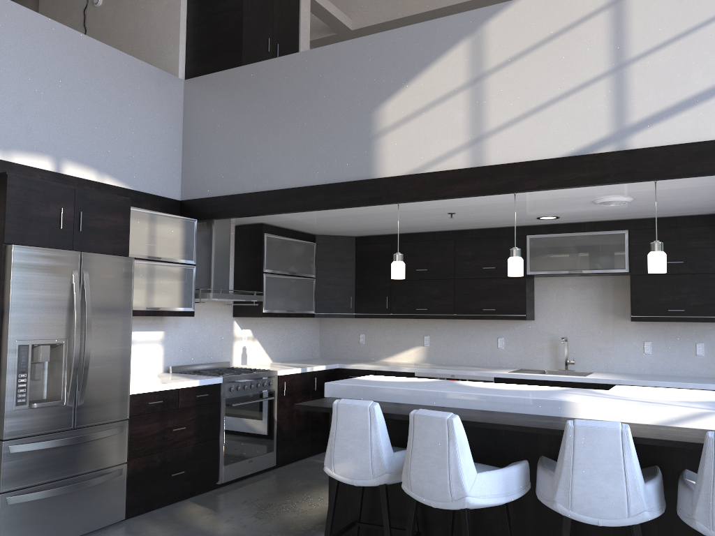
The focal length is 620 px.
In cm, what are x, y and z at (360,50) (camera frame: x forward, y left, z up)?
(468, -2, 171)

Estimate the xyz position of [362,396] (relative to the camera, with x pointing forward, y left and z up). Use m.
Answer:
(3.84, -0.03, -0.74)

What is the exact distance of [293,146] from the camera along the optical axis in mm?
4931

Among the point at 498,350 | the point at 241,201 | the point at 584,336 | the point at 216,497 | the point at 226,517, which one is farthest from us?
the point at 498,350

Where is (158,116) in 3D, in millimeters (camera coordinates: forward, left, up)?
(5310, 1704, 1385)

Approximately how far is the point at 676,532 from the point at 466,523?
1.05 metres

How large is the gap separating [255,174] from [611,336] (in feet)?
11.9

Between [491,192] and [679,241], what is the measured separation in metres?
2.27

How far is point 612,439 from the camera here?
263 centimetres

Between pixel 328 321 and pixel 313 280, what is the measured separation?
86 centimetres

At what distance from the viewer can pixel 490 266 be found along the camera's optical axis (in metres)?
6.13

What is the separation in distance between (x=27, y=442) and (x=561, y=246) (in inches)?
181

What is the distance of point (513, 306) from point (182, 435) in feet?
10.7

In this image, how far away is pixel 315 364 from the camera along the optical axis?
6.39 m

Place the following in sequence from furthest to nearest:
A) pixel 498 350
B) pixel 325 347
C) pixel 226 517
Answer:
1. pixel 325 347
2. pixel 498 350
3. pixel 226 517

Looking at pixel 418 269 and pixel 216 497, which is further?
pixel 418 269

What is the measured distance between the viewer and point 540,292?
620 cm

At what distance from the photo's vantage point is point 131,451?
13.7ft

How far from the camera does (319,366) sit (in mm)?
6214

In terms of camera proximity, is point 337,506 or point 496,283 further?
point 496,283

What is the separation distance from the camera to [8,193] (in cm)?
352

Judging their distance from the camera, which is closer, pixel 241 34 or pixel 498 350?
pixel 241 34

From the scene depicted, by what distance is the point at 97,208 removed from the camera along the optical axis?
404 centimetres
